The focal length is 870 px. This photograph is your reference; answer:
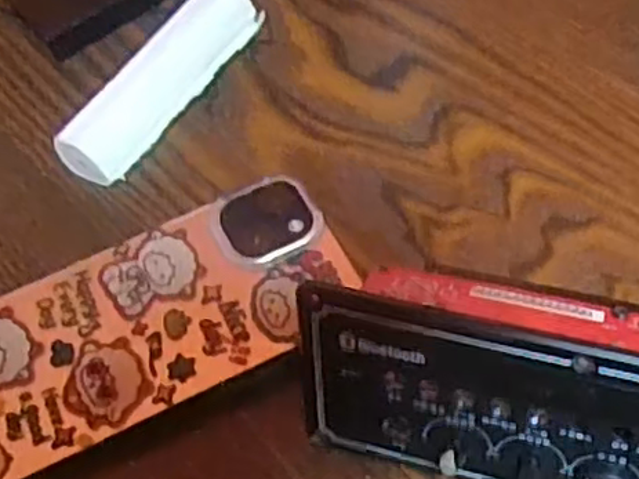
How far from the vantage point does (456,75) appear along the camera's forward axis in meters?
0.353

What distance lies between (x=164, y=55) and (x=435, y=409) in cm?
18.5

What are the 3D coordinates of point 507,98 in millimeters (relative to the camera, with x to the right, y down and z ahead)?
(74, -55, 342)

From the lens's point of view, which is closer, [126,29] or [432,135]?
[432,135]

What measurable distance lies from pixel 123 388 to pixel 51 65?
0.543ft

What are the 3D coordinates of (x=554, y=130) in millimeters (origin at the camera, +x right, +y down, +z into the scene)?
(90, -42, 330)

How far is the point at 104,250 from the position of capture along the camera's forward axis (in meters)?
0.305

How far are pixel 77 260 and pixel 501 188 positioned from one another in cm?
15.4

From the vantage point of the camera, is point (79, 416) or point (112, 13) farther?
point (112, 13)

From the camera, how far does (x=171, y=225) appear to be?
1.011ft

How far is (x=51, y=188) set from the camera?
1.112 ft

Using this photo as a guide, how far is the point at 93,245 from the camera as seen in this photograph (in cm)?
31.9

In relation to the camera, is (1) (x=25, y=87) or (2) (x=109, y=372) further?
(1) (x=25, y=87)

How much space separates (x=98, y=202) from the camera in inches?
13.03

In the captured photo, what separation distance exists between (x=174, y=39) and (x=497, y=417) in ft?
0.669

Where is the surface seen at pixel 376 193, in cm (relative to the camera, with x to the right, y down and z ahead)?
(2.1, -1.7, 32.1)

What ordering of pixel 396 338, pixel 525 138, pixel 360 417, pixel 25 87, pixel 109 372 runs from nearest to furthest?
pixel 396 338, pixel 360 417, pixel 109 372, pixel 525 138, pixel 25 87

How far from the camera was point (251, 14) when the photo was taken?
0.372m

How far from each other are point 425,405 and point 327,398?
1.16 inches

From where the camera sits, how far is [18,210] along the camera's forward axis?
33.6 cm

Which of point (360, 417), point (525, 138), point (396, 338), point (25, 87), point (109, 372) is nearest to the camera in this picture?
point (396, 338)

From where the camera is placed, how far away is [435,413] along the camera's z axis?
239mm

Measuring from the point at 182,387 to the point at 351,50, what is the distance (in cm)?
16.6
